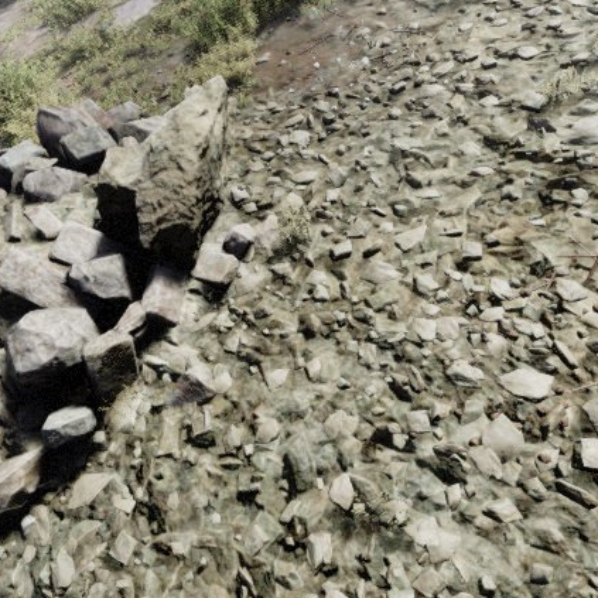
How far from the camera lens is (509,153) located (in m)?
3.37

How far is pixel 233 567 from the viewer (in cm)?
239

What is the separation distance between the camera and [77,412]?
2.90 metres

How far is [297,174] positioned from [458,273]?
1640 millimetres

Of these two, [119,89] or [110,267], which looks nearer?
[110,267]

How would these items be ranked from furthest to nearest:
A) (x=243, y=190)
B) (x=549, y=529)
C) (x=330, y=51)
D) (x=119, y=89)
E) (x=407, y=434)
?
(x=119, y=89) > (x=330, y=51) > (x=243, y=190) > (x=407, y=434) > (x=549, y=529)

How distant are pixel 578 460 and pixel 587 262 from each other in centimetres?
118

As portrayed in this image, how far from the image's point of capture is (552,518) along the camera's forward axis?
2.14m

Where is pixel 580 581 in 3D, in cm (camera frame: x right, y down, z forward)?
(122, 124, 199)

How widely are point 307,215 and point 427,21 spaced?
2607 millimetres

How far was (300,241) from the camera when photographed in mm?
3489

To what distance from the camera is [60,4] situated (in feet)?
25.0

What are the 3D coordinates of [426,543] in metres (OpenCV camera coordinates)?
(0.61, 1.19, 2.18)

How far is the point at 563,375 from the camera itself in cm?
246

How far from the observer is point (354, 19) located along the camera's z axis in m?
5.03

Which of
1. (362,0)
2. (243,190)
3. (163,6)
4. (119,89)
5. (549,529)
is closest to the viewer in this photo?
(549,529)

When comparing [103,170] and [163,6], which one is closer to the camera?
[103,170]

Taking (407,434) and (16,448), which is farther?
(16,448)

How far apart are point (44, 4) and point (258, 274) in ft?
27.4

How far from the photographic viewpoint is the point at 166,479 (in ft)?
9.06

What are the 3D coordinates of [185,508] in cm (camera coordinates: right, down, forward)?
(-69, 127, 263)

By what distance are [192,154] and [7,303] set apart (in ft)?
5.91

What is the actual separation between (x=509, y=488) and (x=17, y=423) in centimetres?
308
